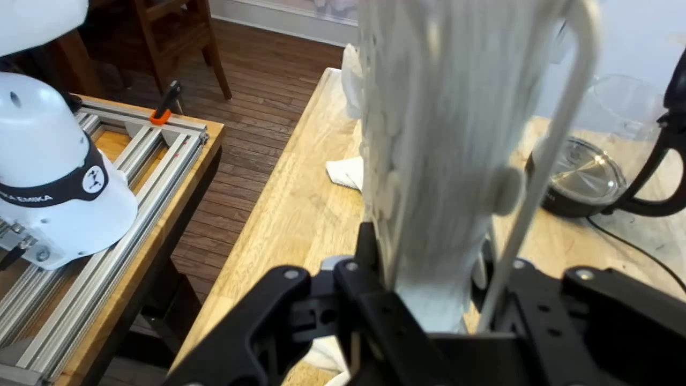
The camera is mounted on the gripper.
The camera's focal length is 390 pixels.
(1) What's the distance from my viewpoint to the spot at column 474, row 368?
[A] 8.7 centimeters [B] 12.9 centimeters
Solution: A
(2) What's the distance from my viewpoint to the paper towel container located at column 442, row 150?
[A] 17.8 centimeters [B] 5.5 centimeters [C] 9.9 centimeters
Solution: C
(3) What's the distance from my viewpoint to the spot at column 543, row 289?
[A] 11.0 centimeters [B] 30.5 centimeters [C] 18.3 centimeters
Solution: A
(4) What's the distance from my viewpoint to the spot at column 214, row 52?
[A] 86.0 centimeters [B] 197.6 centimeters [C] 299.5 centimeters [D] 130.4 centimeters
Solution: B
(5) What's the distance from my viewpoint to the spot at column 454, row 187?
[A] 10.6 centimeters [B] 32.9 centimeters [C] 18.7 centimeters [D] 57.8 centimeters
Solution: A
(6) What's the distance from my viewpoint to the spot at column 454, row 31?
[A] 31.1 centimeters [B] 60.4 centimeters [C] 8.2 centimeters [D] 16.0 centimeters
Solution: C
